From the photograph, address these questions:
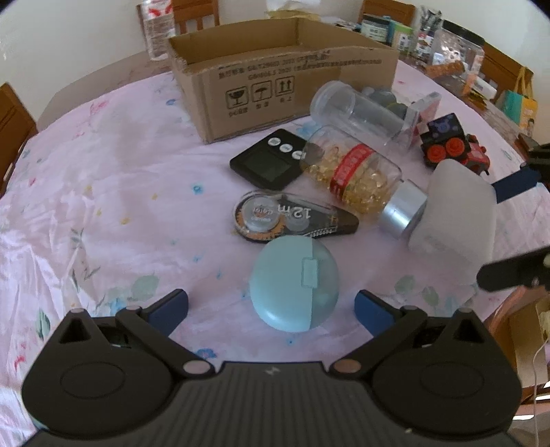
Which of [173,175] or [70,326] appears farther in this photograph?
[173,175]

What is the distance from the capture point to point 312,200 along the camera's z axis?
0.611 ft

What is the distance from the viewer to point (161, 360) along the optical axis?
0.205 feet

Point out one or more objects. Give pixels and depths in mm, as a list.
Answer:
- teal case [294,284]: 133 mm
- bottle [361,175]: 160 mm
- empty box [282,72]: 200 mm

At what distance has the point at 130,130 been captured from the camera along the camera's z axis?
252mm

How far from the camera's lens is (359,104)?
198mm

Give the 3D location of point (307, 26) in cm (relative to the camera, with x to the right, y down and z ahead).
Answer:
(6.3, -36.6, 34.7)

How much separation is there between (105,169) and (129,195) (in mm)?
59

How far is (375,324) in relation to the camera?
0.110m

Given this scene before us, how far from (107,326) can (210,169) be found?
0.526 feet

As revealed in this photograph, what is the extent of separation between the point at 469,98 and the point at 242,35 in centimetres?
45.3

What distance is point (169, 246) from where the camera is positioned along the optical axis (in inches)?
6.67

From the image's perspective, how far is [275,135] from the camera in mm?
225

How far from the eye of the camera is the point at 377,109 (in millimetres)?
192

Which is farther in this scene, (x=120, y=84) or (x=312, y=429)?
(x=120, y=84)

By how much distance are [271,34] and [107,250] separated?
0.434 meters

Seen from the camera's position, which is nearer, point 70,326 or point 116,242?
point 70,326

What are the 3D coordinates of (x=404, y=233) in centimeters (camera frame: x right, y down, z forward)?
(9.9, 0.2, 17.4)
